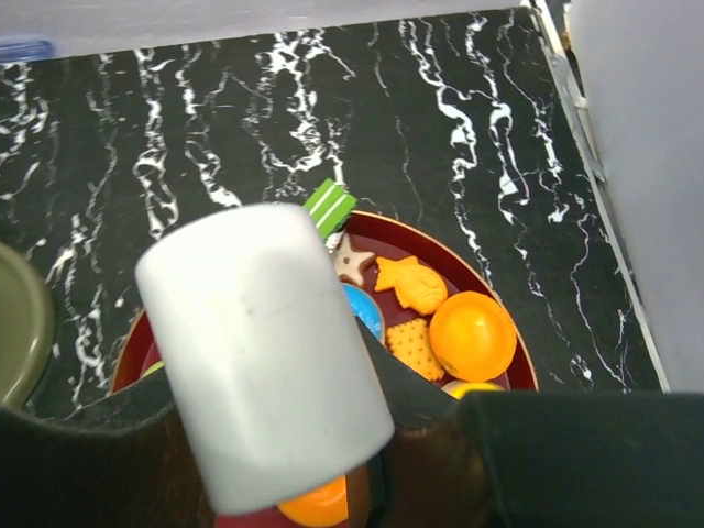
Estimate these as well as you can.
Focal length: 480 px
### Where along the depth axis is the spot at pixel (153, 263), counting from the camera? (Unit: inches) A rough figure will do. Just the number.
3

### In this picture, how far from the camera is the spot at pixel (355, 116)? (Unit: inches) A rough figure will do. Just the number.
17

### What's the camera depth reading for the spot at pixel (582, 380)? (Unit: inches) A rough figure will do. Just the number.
15

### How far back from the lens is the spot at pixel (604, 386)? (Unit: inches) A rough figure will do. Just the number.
15

